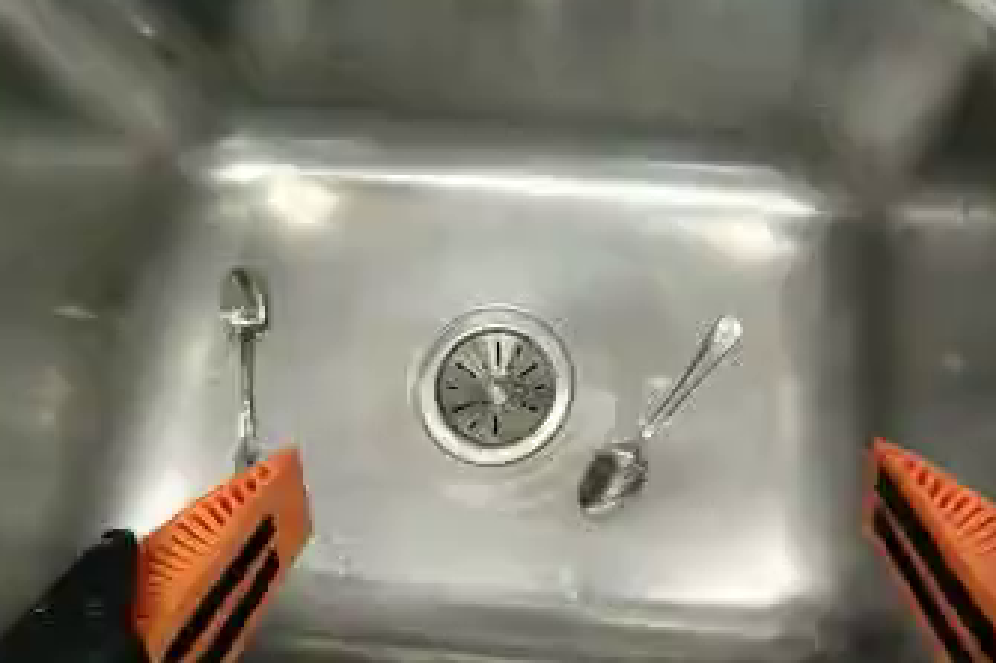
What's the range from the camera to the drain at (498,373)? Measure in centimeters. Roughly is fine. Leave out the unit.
52
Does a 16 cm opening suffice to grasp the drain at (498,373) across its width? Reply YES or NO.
YES
